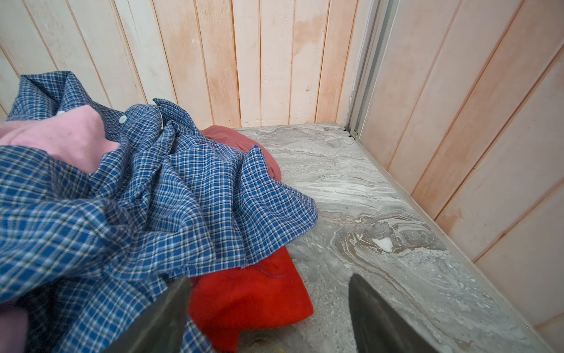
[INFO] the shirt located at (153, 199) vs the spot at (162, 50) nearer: The shirt located at (153, 199).
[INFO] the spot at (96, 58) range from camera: 380mm.
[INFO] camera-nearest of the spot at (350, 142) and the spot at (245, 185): The spot at (245, 185).
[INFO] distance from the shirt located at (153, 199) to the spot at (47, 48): 436mm.
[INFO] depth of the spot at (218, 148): 242mm.
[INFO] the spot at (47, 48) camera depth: 364mm.
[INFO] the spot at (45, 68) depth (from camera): 379mm.
